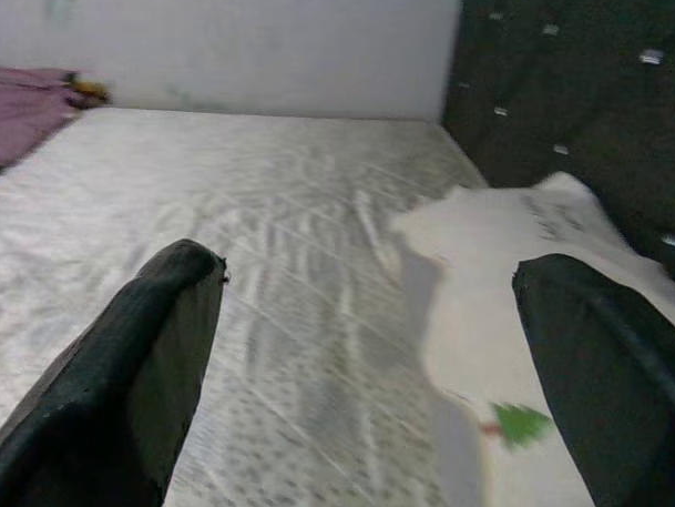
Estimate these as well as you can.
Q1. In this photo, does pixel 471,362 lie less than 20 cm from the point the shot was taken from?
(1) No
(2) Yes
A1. 1

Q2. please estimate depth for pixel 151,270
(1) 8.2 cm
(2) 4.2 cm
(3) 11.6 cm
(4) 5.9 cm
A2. 1

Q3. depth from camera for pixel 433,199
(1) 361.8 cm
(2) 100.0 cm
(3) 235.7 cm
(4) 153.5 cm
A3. 2

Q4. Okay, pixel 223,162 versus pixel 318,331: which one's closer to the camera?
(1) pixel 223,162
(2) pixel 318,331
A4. 2

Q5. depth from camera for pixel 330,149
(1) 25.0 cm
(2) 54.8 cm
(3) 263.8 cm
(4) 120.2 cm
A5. 4

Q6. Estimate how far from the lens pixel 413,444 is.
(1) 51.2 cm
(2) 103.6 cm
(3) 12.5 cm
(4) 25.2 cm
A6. 1

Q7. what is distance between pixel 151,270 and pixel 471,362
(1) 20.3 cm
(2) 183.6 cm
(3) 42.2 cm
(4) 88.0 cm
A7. 3

